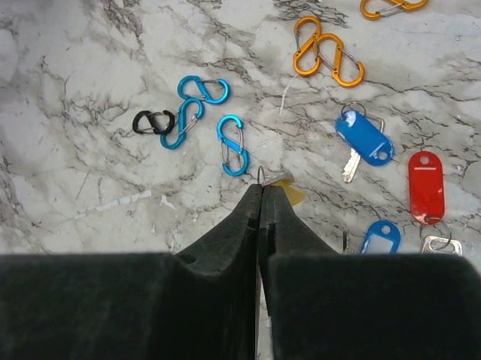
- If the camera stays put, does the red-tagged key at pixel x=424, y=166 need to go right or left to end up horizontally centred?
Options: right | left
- left
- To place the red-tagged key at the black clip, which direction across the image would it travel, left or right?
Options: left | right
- left
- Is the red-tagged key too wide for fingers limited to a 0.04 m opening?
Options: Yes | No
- No
